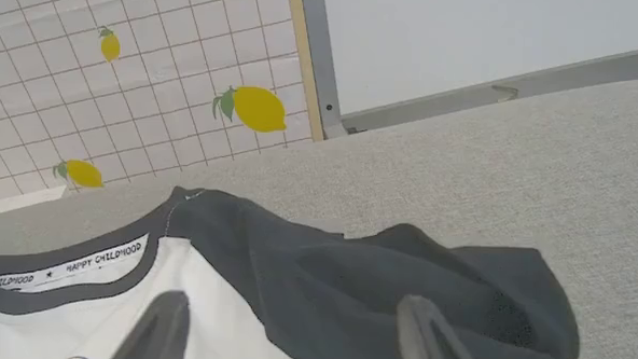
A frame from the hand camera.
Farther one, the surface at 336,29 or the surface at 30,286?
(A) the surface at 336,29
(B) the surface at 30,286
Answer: (A)
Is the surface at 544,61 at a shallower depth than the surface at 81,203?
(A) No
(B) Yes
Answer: (A)
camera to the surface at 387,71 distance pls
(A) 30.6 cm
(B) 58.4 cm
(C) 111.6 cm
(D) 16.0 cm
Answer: (C)
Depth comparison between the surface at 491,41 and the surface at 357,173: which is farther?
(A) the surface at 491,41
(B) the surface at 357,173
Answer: (A)
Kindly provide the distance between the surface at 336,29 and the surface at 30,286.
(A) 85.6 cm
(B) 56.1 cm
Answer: (A)
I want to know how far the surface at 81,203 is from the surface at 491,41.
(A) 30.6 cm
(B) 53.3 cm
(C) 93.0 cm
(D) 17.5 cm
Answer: (C)
